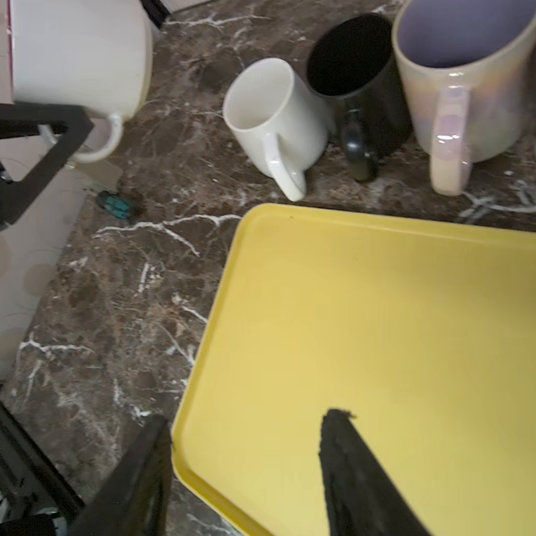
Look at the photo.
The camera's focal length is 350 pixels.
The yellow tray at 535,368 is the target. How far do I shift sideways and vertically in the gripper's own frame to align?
right: 19.6cm; down: 9.6cm
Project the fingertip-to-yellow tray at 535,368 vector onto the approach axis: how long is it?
10.7cm
